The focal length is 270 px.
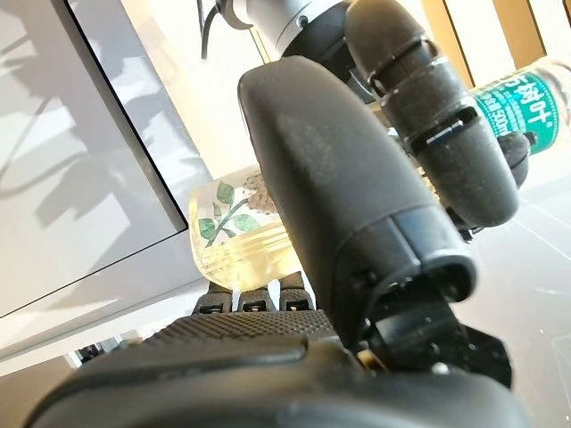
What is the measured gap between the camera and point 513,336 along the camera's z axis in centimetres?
21.9

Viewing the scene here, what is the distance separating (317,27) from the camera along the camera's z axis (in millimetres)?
136

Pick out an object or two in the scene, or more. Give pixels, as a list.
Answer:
- bottle (242,215)
